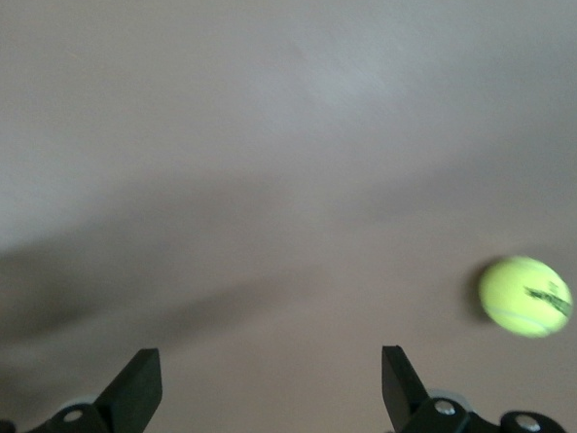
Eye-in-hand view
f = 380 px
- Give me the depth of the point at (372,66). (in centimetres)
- About 32.0 centimetres from the camera.
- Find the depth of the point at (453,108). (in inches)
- 13.2 inches from the camera.
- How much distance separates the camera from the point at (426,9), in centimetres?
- The camera is 31.6 centimetres from the point at (426,9).
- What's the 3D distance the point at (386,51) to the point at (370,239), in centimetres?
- I'd say 16.6 centimetres.
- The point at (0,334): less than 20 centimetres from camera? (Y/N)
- N
